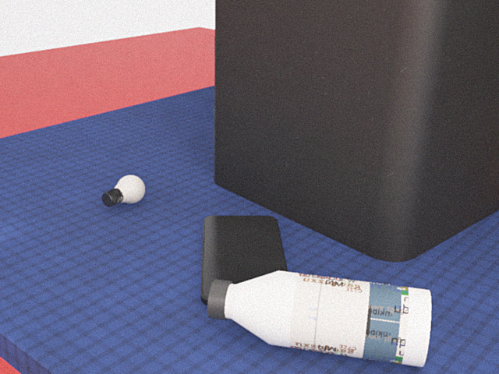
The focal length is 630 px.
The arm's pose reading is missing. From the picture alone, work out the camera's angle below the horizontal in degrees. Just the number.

23

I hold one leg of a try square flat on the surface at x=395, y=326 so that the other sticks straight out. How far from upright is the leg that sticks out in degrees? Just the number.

60

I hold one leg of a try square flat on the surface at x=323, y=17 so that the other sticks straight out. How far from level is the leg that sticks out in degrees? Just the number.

0

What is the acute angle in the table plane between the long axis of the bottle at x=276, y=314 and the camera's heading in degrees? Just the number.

79

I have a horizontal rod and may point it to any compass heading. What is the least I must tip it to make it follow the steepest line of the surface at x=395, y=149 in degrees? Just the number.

90

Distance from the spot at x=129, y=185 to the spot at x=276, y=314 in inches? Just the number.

11.7

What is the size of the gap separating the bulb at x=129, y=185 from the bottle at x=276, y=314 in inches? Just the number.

8.6

